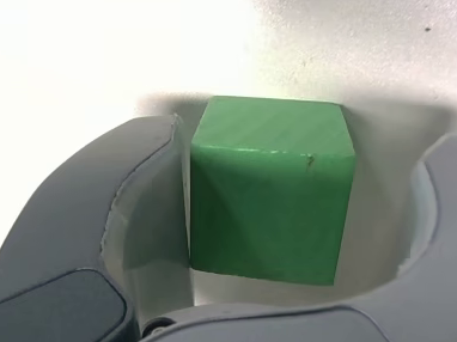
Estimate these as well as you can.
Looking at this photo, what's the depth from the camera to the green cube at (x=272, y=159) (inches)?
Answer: Approx. 4.4 inches.
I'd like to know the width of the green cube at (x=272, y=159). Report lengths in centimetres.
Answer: Approx. 3.8 centimetres.
